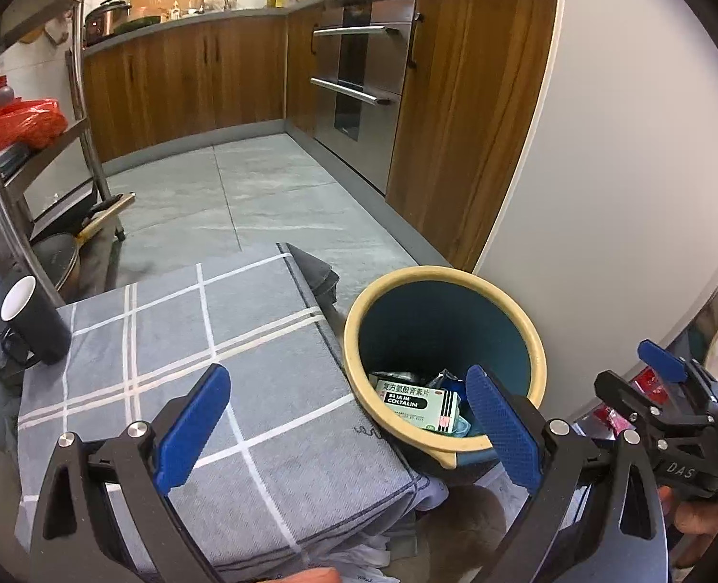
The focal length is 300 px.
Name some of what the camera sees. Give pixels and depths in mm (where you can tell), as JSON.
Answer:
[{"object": "green-and-white medicine box", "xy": [419, 404], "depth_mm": 408}, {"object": "steel shelf rack", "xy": [26, 164]}, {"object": "grey checked cloth", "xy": [184, 356], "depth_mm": 310}, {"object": "oven", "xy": [357, 79], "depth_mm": 758}]

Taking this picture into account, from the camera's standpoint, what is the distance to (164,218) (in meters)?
0.875

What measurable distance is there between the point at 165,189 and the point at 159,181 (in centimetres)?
12.4

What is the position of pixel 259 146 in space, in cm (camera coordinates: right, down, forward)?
(-52.6, -77.3, 137.2)

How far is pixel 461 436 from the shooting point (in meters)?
0.372

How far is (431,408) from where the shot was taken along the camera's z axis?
1.318 feet

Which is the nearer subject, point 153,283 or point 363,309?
point 363,309

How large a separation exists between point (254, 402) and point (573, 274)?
0.417 m

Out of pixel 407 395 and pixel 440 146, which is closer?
pixel 407 395

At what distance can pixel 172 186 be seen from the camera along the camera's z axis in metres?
1.040

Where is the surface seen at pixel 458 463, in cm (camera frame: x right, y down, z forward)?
(9.6, 16.5, 23.7)

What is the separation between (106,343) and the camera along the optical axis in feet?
0.966

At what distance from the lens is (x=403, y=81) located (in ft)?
1.952

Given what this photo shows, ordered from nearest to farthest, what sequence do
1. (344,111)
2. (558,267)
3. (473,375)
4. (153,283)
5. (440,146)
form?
(473,375) < (558,267) < (153,283) < (440,146) < (344,111)

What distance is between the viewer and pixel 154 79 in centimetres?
91.6

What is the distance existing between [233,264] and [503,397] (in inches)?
16.64

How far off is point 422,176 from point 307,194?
515 millimetres

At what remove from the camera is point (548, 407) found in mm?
384
